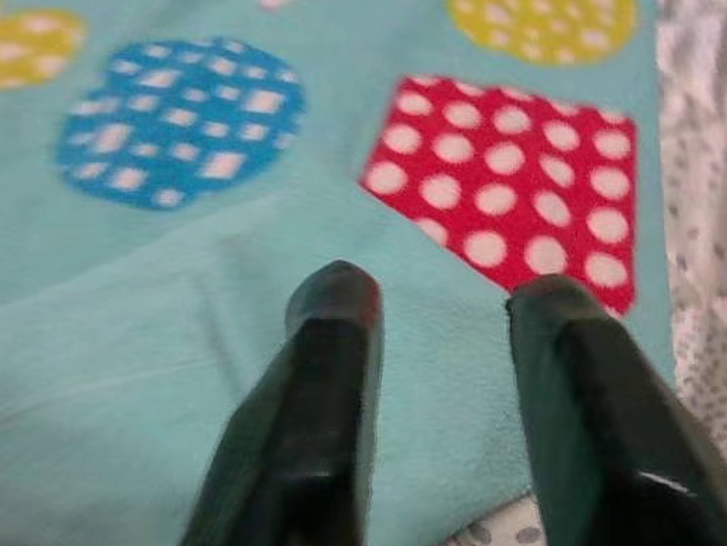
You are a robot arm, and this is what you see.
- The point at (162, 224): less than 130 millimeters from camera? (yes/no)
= no
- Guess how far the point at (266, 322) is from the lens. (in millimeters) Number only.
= 232
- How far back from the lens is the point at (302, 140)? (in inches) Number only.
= 11.9
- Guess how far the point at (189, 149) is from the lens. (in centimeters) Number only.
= 30.0
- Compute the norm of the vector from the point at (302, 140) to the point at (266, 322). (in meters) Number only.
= 0.115
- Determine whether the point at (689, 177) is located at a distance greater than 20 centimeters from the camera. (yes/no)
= yes
